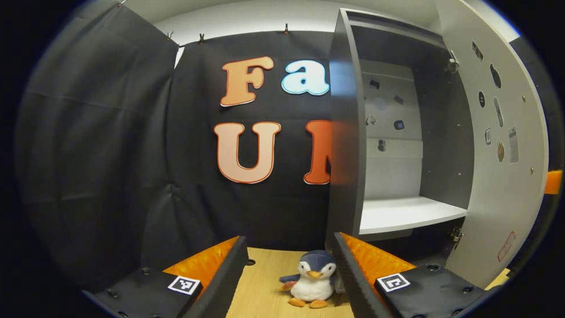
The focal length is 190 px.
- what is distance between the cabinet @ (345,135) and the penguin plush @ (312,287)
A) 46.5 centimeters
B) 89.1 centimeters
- A
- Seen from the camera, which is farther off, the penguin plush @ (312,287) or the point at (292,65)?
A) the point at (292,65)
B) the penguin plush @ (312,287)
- A
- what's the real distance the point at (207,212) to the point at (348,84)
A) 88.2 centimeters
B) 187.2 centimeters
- A
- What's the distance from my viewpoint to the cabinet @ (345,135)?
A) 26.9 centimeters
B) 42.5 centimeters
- B
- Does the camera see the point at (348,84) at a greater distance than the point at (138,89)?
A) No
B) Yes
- A
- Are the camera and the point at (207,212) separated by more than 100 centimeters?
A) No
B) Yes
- A
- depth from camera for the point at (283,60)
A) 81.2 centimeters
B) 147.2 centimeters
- A
